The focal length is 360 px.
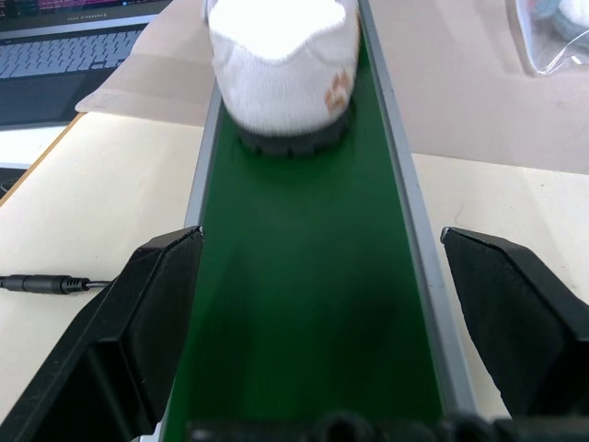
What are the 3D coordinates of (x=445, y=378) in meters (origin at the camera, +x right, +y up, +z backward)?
(0.043, -0.045, -0.104)

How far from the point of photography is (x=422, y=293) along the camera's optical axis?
0.365 ft

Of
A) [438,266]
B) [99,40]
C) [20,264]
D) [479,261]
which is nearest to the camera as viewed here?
[479,261]

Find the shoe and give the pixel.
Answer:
(281, 64)

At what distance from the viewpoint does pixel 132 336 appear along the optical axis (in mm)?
61

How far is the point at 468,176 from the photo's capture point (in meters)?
0.214

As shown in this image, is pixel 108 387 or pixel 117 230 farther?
pixel 117 230

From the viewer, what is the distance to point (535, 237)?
0.189 meters

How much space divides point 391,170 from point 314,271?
0.060m

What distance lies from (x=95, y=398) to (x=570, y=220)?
0.228 m

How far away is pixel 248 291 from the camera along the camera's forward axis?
11.3cm

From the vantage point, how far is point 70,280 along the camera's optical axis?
0.615 ft

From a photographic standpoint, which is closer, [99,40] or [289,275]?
[289,275]

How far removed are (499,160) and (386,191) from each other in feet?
0.408

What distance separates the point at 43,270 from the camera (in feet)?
0.653

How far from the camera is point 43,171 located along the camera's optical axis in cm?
25.0

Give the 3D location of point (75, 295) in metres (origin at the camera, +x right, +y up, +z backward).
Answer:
(-0.115, -0.038, -0.188)

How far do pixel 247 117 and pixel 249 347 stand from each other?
8.4cm
